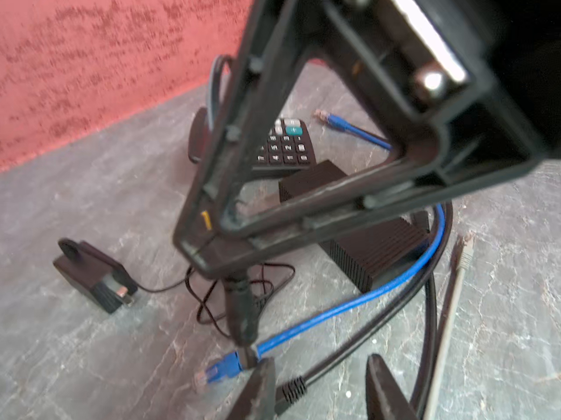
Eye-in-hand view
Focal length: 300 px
(1) Length of the black plug near x=92, y=271 (longest side)? Report lengths in inches. Don't use digits.
Solution: three inches
(2) What is the depth value of the black plug near x=92, y=271? Report lengths in inches. Don't use digits.
Solution: nine inches
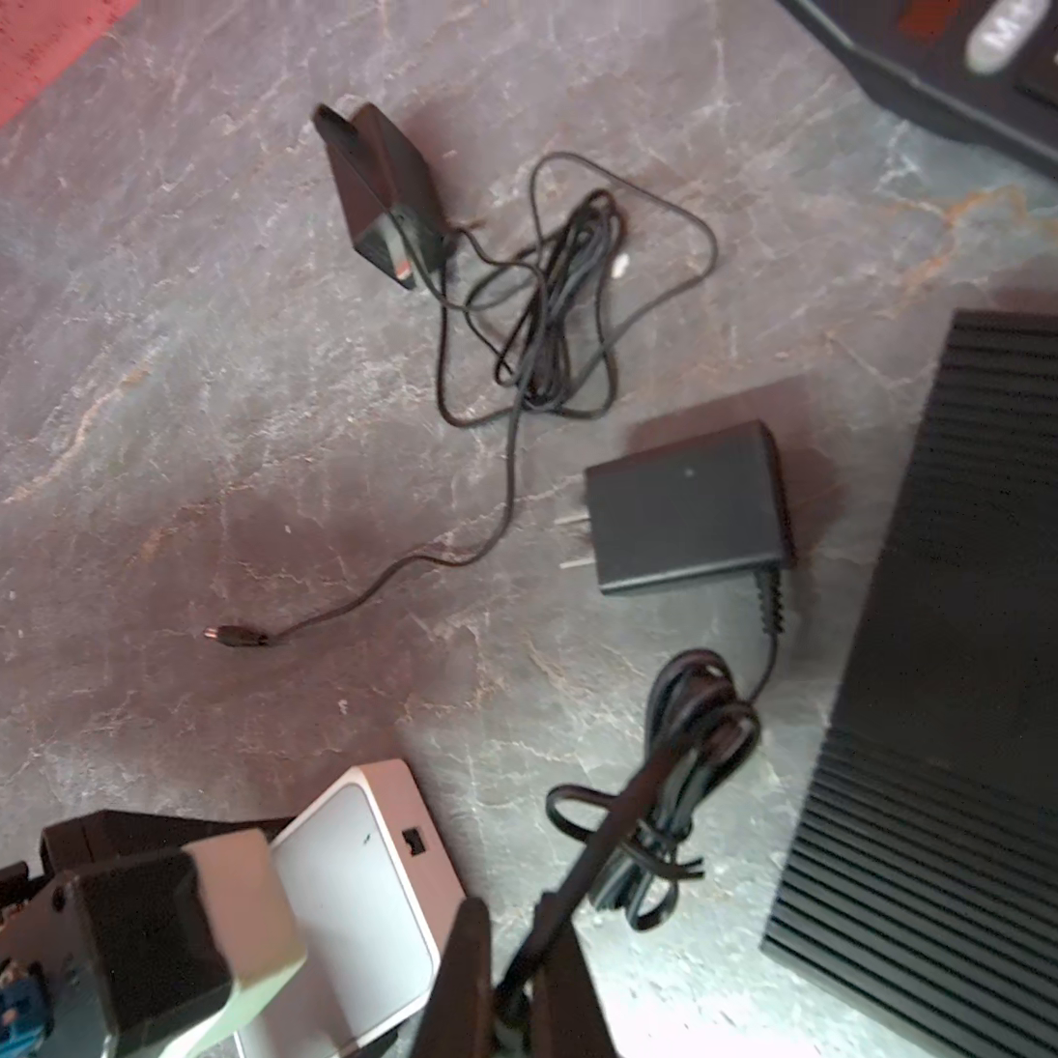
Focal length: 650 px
(3) Length of the black adapter near x=689, y=513 (longest side)? Report lengths in inches. Don't use digits.
Solution: two inches
(4) What is the depth value of the black adapter near x=689, y=513? Report lengths in inches. Don't use digits.
Solution: seven inches
